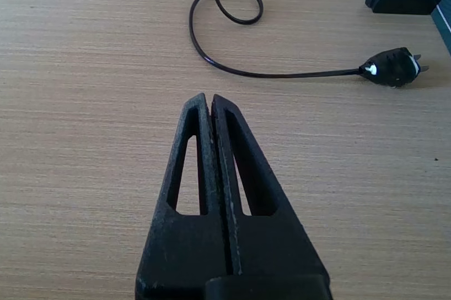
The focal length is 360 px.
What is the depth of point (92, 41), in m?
0.356
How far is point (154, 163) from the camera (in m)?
0.290
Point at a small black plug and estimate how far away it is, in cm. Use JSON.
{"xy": [390, 69], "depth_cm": 33.3}
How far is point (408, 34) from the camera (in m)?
0.388
